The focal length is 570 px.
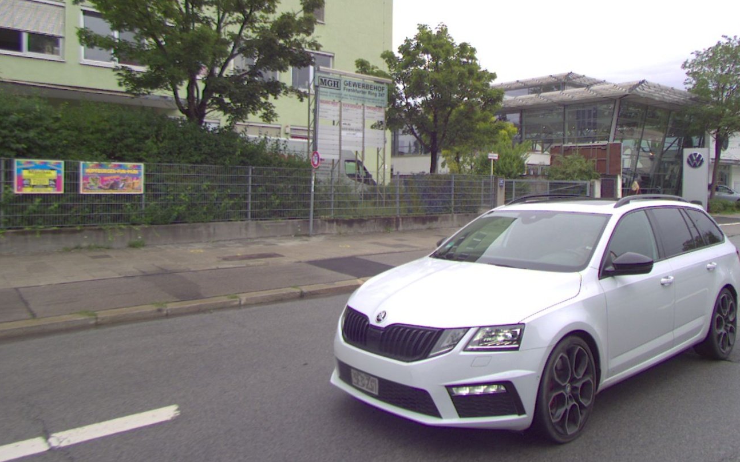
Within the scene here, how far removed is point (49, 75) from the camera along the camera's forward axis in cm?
1894

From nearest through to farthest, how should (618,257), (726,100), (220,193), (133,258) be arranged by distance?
(618,257), (133,258), (220,193), (726,100)

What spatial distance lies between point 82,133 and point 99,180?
97 cm

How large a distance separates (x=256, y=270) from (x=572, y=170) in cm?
1973

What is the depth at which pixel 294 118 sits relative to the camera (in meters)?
24.9

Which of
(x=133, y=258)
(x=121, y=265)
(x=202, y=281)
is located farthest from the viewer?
(x=133, y=258)

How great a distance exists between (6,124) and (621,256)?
1060cm

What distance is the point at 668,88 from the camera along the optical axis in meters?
33.1

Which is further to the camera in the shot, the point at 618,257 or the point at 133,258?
the point at 133,258

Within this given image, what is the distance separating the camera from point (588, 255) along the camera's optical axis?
4912mm

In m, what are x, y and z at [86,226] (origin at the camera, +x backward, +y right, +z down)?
(-11.27, -5.59, -0.10)

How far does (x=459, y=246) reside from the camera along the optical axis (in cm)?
509

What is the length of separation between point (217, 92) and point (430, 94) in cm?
862

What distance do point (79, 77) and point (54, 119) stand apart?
9.69 meters

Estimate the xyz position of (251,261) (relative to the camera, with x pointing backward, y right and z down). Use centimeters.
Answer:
(-1034, -214, 52)

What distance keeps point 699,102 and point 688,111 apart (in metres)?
1.50

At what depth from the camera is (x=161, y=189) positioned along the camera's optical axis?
12.5m

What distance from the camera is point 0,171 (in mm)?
10351

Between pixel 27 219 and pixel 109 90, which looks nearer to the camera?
pixel 27 219

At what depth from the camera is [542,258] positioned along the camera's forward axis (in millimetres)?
5521

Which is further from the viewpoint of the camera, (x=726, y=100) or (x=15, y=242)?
(x=726, y=100)

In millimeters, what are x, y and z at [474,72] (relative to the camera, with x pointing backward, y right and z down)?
(-16639, 3127, -4550)

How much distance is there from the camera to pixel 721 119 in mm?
34653
